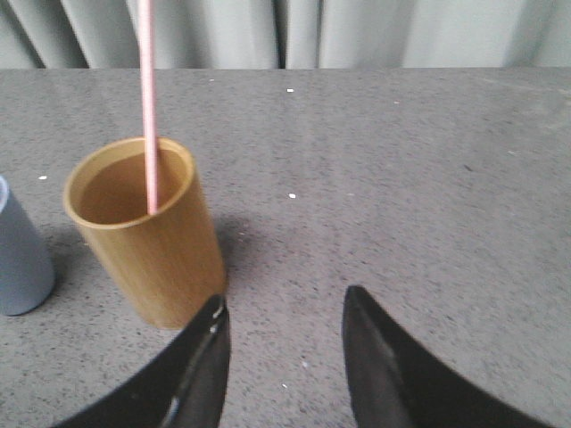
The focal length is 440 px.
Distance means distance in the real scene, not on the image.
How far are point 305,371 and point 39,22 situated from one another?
1.847 ft

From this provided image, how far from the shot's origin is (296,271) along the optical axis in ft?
1.23

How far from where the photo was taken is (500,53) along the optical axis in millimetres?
556

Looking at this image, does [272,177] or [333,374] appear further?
[272,177]

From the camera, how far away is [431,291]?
0.35m

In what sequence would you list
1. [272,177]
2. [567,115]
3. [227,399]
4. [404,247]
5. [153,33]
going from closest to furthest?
[227,399], [153,33], [404,247], [272,177], [567,115]

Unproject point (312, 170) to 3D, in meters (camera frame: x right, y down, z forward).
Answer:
(0.031, -0.034, 0.457)

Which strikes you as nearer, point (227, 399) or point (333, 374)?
point (227, 399)

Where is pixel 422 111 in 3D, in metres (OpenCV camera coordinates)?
(0.162, -0.107, 0.512)

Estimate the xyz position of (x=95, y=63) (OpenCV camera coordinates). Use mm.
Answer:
(-264, -198, 627)

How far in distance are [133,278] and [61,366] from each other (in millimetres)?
108

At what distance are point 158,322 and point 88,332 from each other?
0.197ft

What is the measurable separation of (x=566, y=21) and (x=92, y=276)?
0.62 metres

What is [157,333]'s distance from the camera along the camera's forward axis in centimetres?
34.1

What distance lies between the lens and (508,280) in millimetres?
357

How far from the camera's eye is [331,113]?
52.1 centimetres

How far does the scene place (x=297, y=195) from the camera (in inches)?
17.08

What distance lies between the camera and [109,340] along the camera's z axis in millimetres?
341

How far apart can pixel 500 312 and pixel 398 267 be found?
0.269ft

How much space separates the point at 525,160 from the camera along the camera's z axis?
0.45 m

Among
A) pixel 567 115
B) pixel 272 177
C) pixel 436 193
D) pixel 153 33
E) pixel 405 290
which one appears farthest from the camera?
pixel 567 115

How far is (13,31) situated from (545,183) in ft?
2.22

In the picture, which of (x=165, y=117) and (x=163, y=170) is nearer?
(x=163, y=170)
